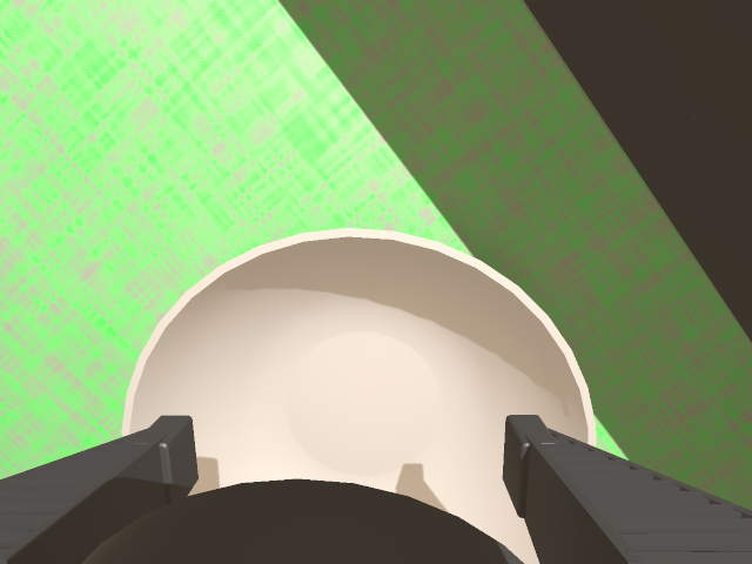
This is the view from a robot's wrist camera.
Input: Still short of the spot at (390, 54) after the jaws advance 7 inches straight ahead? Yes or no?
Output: No
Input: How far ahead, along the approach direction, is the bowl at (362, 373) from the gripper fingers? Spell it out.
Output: Four inches
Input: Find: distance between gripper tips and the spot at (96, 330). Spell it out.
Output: Six inches
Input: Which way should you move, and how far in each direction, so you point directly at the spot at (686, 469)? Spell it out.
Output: Right by six inches, down by three inches
